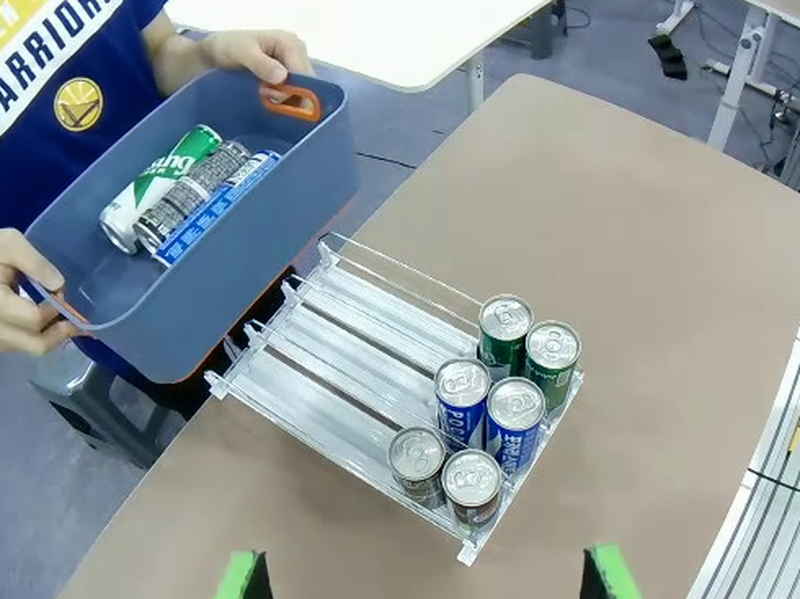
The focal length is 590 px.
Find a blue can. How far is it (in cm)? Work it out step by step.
Location: (515, 400)
Edge pixels: (487, 425), (539, 425)
Size in the image = 539 - 487 = 52 px
Actual size ~ 4.6 cm
Distance from the camera = focal length * actual size / size in the image = 590 * 4.6 / 52 = 52.2 cm
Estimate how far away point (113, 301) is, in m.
0.51
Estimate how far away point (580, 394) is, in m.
0.67
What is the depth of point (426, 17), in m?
1.07
